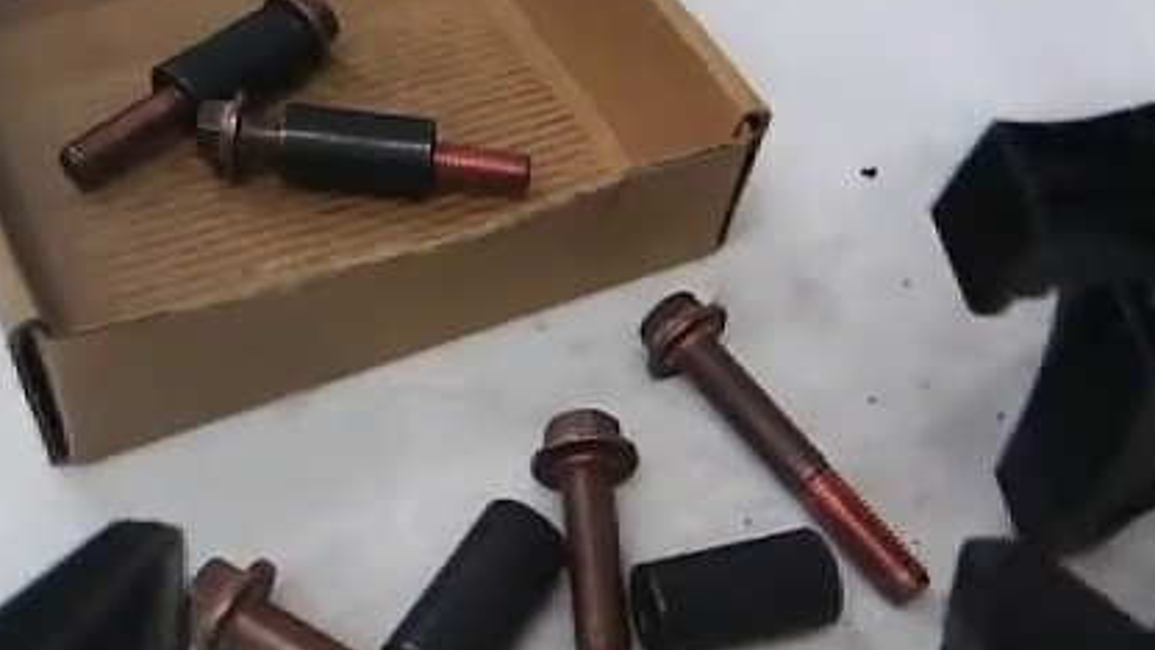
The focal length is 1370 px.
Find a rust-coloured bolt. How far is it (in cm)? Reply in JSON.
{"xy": [678, 334], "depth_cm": 27.4}
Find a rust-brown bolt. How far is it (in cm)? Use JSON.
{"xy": [587, 454], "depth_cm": 25.4}
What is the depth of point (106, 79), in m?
0.33
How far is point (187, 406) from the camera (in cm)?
25.6
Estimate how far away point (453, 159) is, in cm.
30.5
